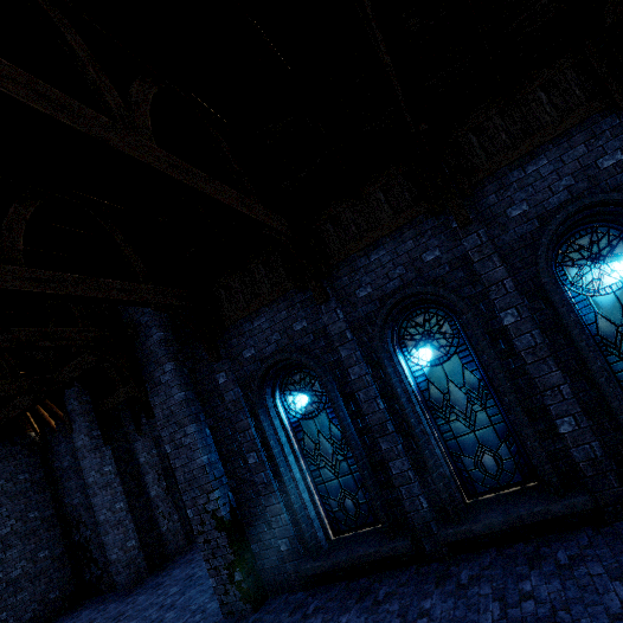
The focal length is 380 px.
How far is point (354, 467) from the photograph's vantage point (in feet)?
25.6

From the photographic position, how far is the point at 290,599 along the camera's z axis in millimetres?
7540

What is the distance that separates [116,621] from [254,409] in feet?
27.9

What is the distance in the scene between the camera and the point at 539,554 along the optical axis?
5.57m

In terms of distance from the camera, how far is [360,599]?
21.1ft

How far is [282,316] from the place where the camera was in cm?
829

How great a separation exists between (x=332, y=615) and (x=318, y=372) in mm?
4288

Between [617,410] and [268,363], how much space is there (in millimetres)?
6091

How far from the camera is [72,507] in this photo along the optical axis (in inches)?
605

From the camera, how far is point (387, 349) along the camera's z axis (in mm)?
7216

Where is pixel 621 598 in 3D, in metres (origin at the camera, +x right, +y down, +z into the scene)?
(3.64, 3.38, 4.16)

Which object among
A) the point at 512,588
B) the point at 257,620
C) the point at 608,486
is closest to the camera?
the point at 512,588

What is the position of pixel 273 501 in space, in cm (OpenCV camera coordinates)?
(-84, 418, 807)

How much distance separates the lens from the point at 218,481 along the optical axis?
8.45 meters

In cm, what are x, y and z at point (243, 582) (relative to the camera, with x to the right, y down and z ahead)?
(-145, 579, 778)

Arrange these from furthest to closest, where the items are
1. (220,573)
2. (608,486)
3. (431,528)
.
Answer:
(220,573) → (431,528) → (608,486)

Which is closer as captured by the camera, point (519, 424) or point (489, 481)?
point (519, 424)

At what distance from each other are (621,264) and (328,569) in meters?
7.57

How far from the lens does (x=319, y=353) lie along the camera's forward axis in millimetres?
7880

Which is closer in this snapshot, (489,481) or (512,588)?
(512,588)

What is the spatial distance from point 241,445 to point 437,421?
14.4 feet

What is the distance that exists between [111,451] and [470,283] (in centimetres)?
1561

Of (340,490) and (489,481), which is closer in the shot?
(489,481)
